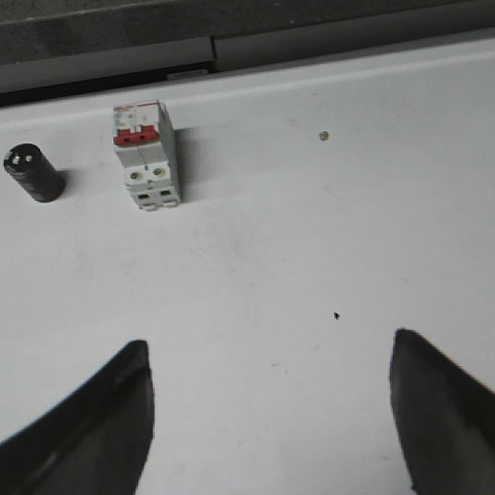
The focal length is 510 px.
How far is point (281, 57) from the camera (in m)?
0.51
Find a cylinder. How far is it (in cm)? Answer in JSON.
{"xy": [26, 164], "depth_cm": 40.2}
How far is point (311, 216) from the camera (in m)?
0.42
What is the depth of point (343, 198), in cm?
43.1
